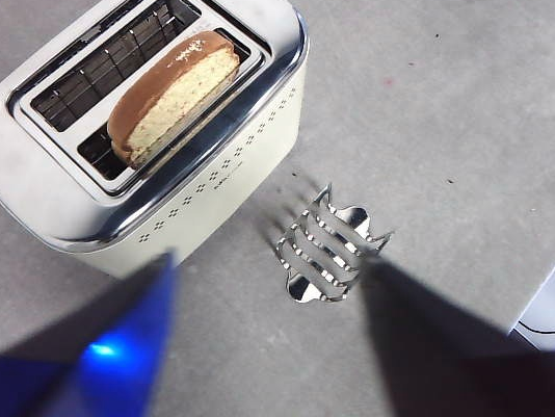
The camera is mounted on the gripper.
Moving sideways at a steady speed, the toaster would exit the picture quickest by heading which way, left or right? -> left
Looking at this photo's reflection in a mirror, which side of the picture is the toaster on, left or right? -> right
